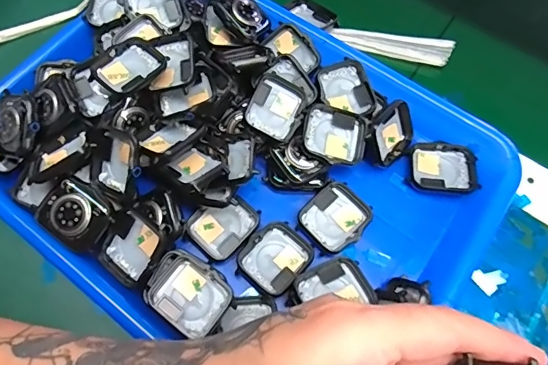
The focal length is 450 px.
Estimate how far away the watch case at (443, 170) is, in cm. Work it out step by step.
Edge pixels: (410, 167), (475, 167)
True size ≈ 4.7 cm
Apparent size = 475 - 410 = 65 px
Distance = focal length × true size / apparent size = 450 × 4.7 / 65 = 32.5 cm
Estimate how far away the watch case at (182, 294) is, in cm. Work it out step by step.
Edge pixels: (154, 269), (220, 318)
True size ≈ 5.0 cm
Apparent size = √((220 - 154)² + (318 - 269)²) = 82 px
Distance = focal length × true size / apparent size = 450 × 5.0 / 82 = 27.4 cm
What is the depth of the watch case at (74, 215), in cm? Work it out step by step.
Edge pixels: (49, 192), (102, 236)
True size ≈ 4.2 cm
Apparent size = √((102 - 49)² + (236 - 192)²) = 69 px
Distance = focal length × true size / apparent size = 450 × 4.2 / 69 = 27.4 cm
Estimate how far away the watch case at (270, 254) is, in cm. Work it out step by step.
Edge pixels: (296, 233), (253, 283)
True size ≈ 4.3 cm
Apparent size = √((296 - 253)² + (283 - 233)²) = 66 px
Distance = focal length × true size / apparent size = 450 × 4.3 / 66 = 29.3 cm
